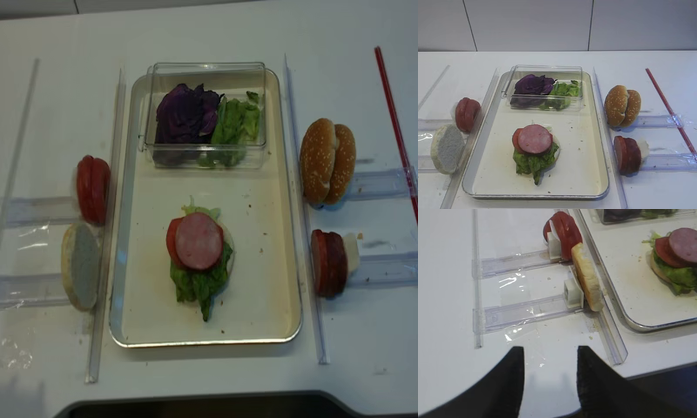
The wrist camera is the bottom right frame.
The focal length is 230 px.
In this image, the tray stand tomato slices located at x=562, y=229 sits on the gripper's right.
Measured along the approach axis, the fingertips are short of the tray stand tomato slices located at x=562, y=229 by 25 cm.
